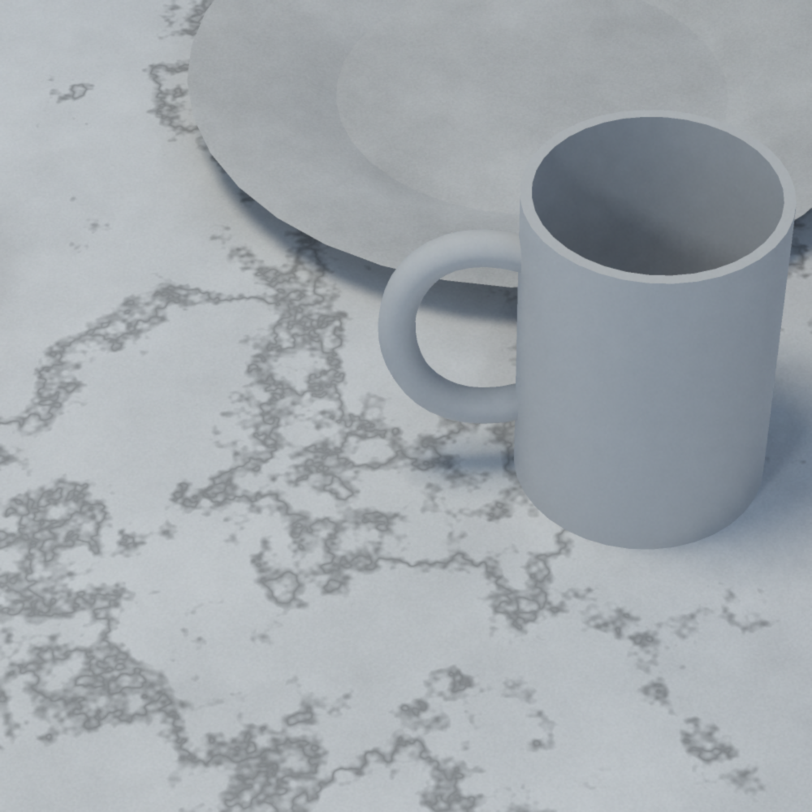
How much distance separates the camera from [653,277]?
0.590 m

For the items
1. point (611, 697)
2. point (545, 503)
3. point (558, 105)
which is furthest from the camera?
point (558, 105)

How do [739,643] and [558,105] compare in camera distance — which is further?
[558,105]

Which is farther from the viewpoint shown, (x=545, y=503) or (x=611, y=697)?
(x=545, y=503)

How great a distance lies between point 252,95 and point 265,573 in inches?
7.73

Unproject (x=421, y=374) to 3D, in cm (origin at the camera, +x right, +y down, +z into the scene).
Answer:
(0.4, -0.8, 64.9)

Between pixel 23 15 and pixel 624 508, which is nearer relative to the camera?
pixel 624 508

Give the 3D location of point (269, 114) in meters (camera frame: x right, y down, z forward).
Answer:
(-0.044, -0.093, 0.776)

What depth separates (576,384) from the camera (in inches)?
24.43

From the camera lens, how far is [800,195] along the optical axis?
0.737m

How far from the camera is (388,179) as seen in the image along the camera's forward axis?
762mm

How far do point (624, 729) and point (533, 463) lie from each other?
8.3 cm

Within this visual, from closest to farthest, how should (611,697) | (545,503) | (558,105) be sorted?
(611,697) < (545,503) < (558,105)

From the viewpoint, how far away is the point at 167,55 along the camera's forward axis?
81.9 cm

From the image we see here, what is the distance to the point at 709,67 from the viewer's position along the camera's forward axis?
2.633 ft

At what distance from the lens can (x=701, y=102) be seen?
78.9cm

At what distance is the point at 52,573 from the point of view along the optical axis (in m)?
0.650

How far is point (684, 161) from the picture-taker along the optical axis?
2.113 ft

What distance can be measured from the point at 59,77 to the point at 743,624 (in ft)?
1.039

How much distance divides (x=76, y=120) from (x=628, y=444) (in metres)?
0.256

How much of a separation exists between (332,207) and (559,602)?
0.532 feet

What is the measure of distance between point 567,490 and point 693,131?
10.0 centimetres

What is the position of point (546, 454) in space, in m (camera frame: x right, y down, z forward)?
(0.037, 0.013, 0.647)
